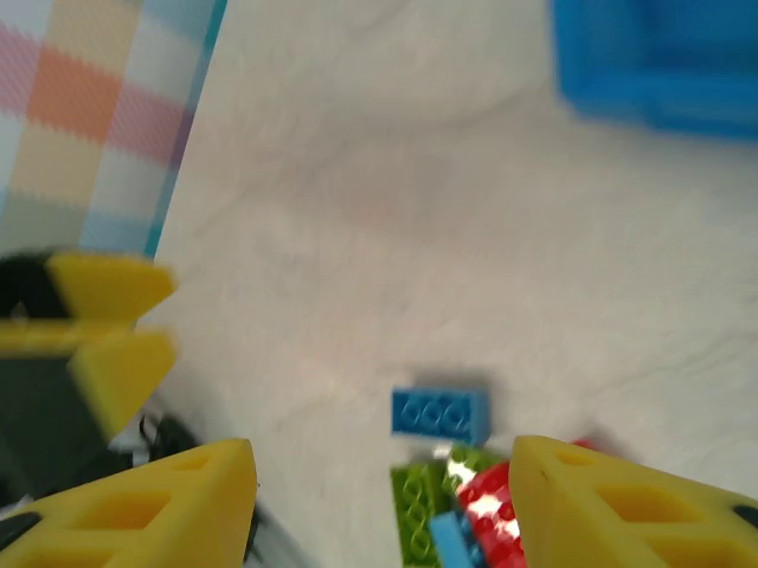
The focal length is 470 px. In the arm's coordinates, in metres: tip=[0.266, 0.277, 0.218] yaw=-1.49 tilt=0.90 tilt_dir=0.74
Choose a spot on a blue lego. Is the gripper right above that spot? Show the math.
Blue lego: at (438, 413)
Where the gripper would land: (614, 411)
Error right in the picture: about -0.099 m
Error up in the picture: about -0.002 m
Picture right, in the arm's axes = (cos(yaw), sin(yaw)) = (cos(-1.49), sin(-1.49)) = (0.081, -0.997)
Picture up, in the arm's axes = (-sin(yaw), cos(yaw)) = (0.997, 0.081)
Move = error right * picture right + error up * picture up = -0.099 * (0.081, -0.997) + (-0.002) * (0.997, 0.081) = (-0.010, 0.099) m
Target = tip + move = (0.266, 0.277) + (-0.010, 0.099) = (0.256, 0.376) m
Distance to move = sqrt((-0.010)^2 + 0.099^2) = 0.100 m
Lined up (within 0.02 m)? 0.100 >= 0.02, so no
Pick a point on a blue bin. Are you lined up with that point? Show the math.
Blue bin: at (609, 38)
Where the gripper would land: (614, 411)
Error right in the picture: about 0.029 m
Error up in the picture: about 0.184 m
Picture right, in the arm's axes = (cos(yaw), sin(yaw)) = (cos(-1.49), sin(-1.49)) = (0.081, -0.997)
Picture up, in the arm's axes = (-sin(yaw), cos(yaw)) = (0.997, 0.081)
Move = error right * picture right + error up * picture up = 0.029 * (0.081, -0.997) + 0.184 * (0.997, 0.081) = (0.186, -0.014) m
Target = tip + move = (0.266, 0.277) + (0.186, -0.014) = (0.452, 0.263) m
Distance to move = sqrt(0.186^2 + (-0.014)^2) = 0.187 m
Lined up (within 0.02 m)? 0.187 >= 0.02, so no
